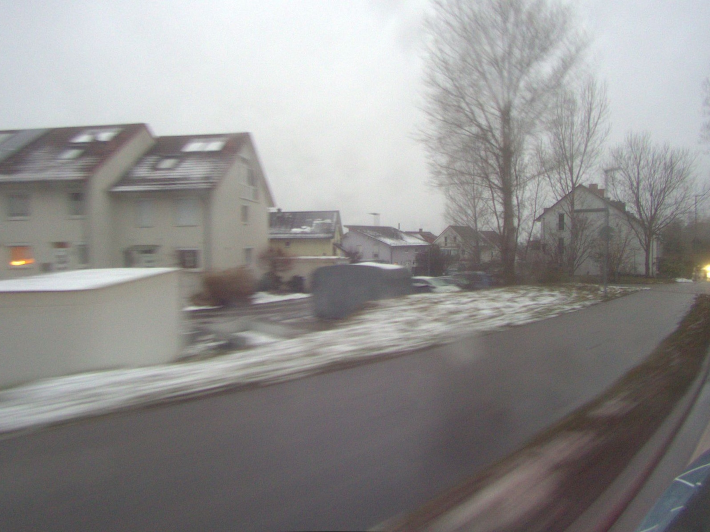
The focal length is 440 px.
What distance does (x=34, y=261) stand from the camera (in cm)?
2379

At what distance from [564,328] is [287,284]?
73.7 feet

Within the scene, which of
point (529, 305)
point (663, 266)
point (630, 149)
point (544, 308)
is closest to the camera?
point (544, 308)

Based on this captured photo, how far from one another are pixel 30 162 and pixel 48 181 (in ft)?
11.0

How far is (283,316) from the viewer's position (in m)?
19.8

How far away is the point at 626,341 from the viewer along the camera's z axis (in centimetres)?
824

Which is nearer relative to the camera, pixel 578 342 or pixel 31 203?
pixel 578 342

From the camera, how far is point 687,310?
45.2ft

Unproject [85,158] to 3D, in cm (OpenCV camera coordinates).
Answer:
(-1530, -586, 2424)

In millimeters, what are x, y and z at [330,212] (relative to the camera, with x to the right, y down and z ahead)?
(-3061, -6283, 53637)

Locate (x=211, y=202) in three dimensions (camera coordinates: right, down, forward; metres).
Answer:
(-8.22, -3.49, 24.69)

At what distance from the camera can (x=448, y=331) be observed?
27.7 feet

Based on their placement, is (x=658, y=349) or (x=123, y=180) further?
(x=123, y=180)

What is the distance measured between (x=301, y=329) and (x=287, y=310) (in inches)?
191

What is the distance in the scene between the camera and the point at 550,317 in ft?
35.8

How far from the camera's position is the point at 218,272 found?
82.6ft

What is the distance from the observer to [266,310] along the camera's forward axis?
2146 centimetres

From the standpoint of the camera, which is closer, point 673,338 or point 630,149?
point 673,338

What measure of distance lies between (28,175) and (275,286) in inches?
633

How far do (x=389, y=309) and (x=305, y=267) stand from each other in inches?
886

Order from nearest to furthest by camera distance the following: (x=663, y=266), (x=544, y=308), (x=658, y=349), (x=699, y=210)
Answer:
(x=658, y=349) < (x=544, y=308) < (x=699, y=210) < (x=663, y=266)

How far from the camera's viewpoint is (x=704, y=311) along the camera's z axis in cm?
1324

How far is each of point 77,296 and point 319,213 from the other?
155 feet
